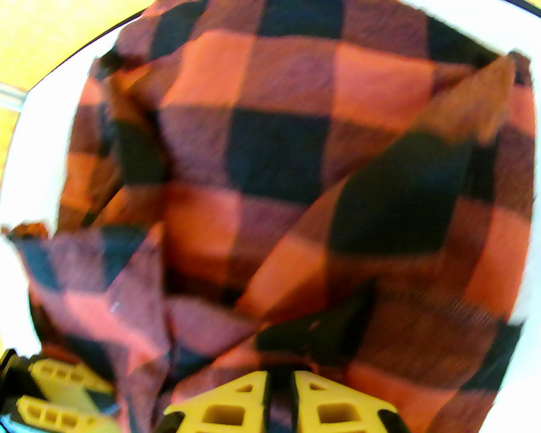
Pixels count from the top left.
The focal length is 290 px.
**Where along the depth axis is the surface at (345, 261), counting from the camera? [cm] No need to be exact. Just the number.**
9

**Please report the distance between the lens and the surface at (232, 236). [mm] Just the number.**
115

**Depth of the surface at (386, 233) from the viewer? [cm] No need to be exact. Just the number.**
8

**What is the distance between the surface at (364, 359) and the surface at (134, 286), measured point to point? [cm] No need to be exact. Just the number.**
9

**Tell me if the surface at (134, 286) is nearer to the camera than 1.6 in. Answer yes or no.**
No

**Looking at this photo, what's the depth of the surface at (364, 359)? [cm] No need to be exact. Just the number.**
8

